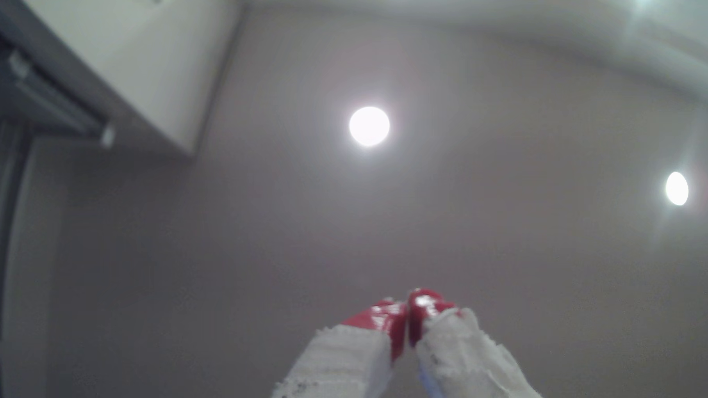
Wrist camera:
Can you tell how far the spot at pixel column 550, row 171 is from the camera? 92.7 cm
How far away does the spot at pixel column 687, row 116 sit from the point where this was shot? 95.9 cm
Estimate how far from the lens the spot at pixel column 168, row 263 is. 90.6 cm
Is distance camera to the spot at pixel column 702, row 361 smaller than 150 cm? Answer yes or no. yes
